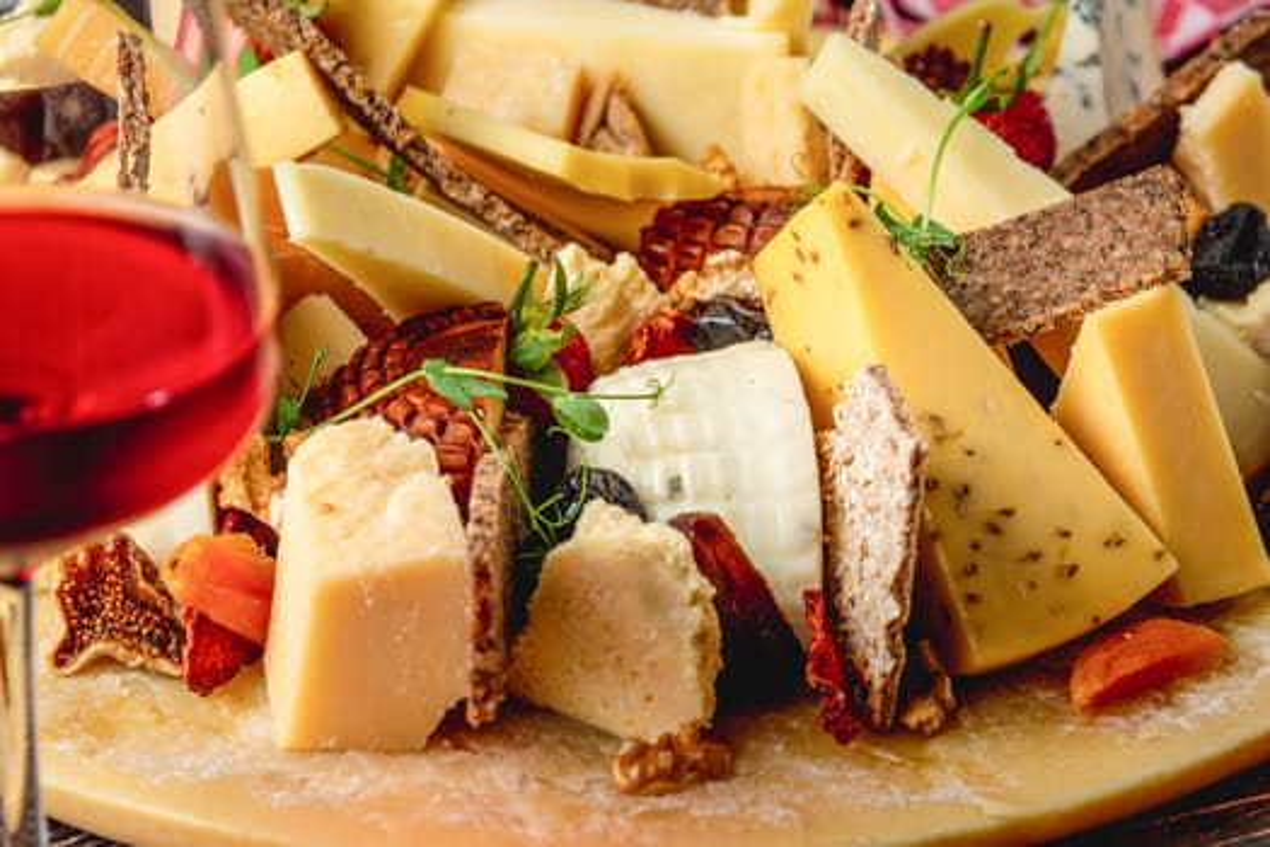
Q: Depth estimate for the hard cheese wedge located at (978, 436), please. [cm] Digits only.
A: 72.4
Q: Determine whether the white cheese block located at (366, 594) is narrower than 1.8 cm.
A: No.
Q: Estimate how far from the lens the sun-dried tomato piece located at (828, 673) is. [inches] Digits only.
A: 27.2
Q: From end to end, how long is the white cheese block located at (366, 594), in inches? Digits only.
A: 2.9
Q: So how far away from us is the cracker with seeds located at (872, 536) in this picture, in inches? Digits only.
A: 27.2
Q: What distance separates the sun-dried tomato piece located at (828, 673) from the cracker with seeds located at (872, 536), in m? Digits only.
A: 0.033
